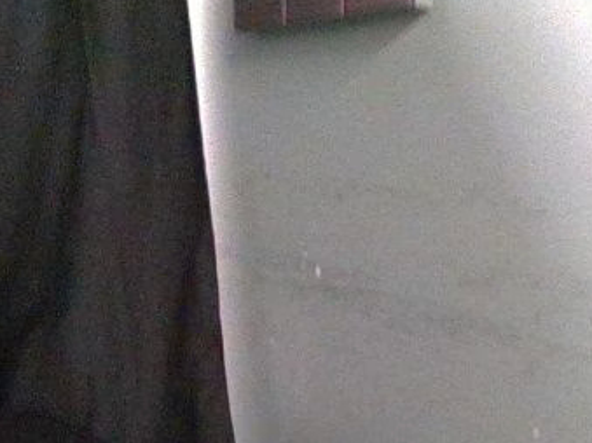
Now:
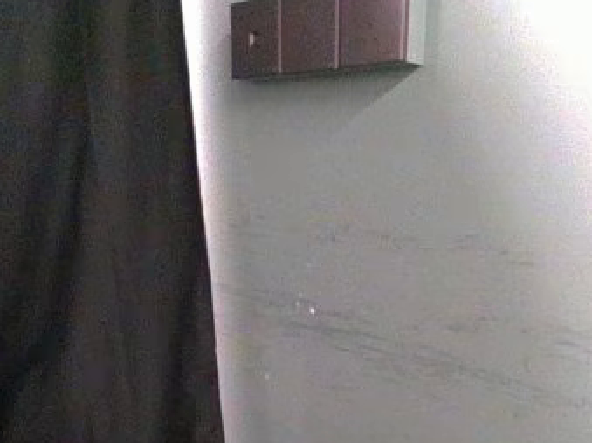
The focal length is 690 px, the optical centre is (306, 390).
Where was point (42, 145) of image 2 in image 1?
[42, 100]
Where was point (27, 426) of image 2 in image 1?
[28, 390]
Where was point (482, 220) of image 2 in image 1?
[493, 170]
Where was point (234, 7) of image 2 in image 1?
out of view
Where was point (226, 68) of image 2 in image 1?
[228, 20]
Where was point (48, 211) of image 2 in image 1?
[48, 169]
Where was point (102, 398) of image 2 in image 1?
[104, 363]
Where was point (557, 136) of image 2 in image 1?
[571, 79]
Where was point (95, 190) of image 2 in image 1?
[96, 149]
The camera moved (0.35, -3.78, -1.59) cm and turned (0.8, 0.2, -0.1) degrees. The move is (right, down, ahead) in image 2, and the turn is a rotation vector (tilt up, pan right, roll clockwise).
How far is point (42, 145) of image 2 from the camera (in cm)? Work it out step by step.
In image 1: (42, 100)
Lens distortion: small
Corrected for the turn = (42, 100) rotated by (-0.8, -0.2, 0.1) degrees = (41, 110)
Parallax in y = 110 - 145 = -35 px
Pixels from centre = 110 - 390 = -280 px
Depth = (focal length * move down - pixels from centre * move ahead) / parallax = (690 * (-3.78) - (-280) * (-1.59)) / (-35) = (-2608.2 - 445.2) / (-35) = -3053.4 / (-35) = 87.2 cm
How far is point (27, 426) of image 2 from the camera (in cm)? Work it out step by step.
In image 1: (28, 390)
Lens distortion: small
Corrected for the turn = (28, 390) rotated by (-0.8, -0.2, 0.1) degrees = (25, 399)
Parallax in y = 399 - 426 = -27 px
Pixels from centre = 399 - 390 = 9 px
Depth = (focal length * move down - pixels from centre * move ahead) / parallax = (690 * (-3.78) - 9 * (-1.59)) / (-27) = (-2608.2 - (-14.31)) / (-27) = -2593.89 / (-27) = 96.1 cm
